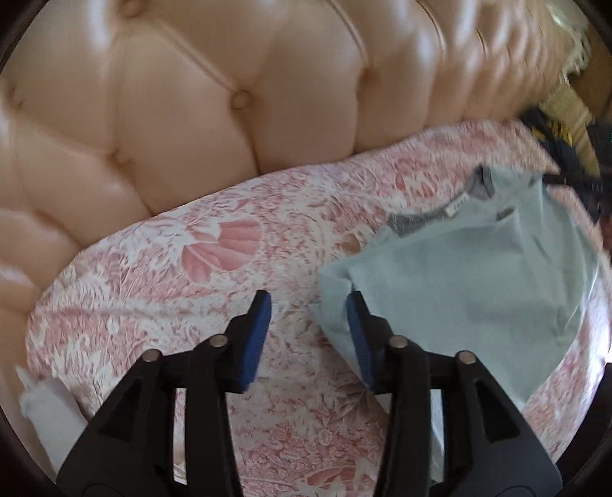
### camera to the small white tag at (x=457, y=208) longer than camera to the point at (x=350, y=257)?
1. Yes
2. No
1

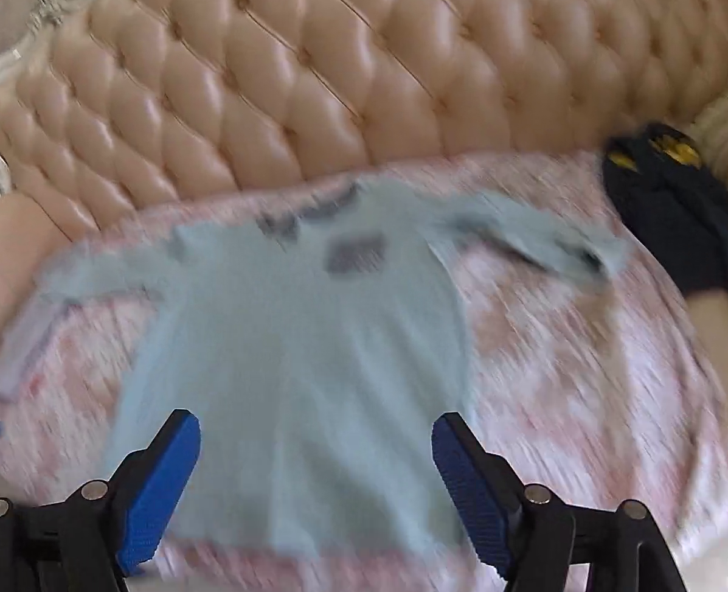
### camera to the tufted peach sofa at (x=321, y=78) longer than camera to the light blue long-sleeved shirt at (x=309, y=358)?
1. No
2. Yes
2

